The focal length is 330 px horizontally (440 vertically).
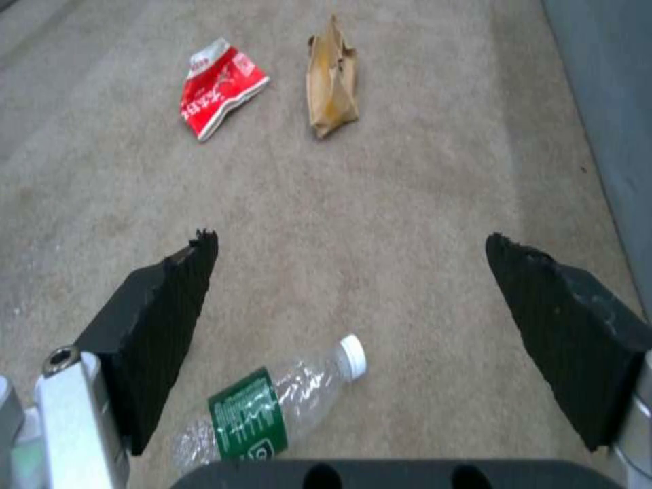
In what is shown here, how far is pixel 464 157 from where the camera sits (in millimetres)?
508

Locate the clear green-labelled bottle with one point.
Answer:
(271, 408)

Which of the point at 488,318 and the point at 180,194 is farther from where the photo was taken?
the point at 180,194

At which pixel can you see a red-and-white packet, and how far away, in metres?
(219, 87), 0.577 metres

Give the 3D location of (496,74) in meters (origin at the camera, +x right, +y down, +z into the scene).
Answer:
(0.319, -0.242, 0.618)

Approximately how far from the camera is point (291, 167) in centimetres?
50.3

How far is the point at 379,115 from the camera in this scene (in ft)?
1.838

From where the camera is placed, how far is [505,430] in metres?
0.319

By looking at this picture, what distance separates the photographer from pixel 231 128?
55.1 cm

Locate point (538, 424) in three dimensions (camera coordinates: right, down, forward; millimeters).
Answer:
(207, 131, 321)

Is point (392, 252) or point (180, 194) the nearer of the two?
point (392, 252)

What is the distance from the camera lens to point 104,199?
47.8 centimetres

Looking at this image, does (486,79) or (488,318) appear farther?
(486,79)

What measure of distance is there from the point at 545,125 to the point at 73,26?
972 millimetres

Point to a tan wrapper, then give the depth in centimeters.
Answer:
(331, 81), 51.4 centimeters

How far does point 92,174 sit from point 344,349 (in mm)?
446

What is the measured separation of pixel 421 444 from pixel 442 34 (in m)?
0.625

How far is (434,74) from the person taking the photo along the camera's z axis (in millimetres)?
619

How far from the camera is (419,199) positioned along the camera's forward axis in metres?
0.468

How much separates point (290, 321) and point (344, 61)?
383 mm
